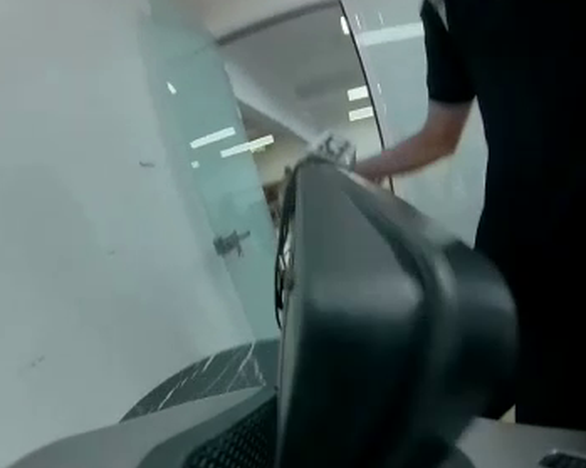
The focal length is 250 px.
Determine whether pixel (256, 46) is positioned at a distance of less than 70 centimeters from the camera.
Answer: no
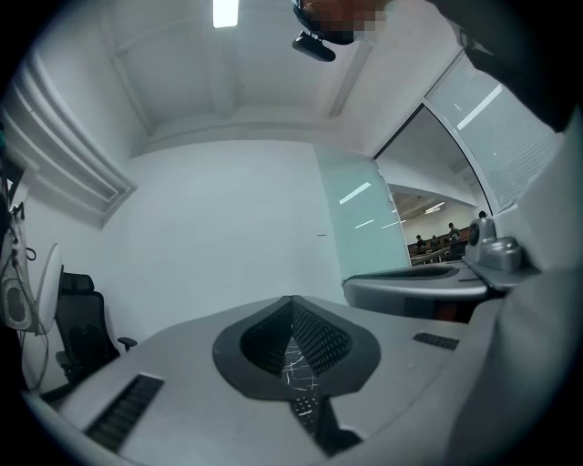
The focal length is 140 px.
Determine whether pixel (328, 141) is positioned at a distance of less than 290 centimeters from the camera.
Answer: yes
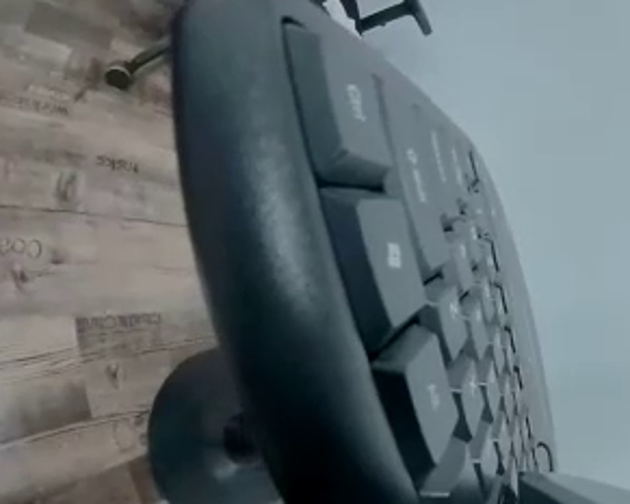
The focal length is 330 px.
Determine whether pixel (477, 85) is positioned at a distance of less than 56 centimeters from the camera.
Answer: no
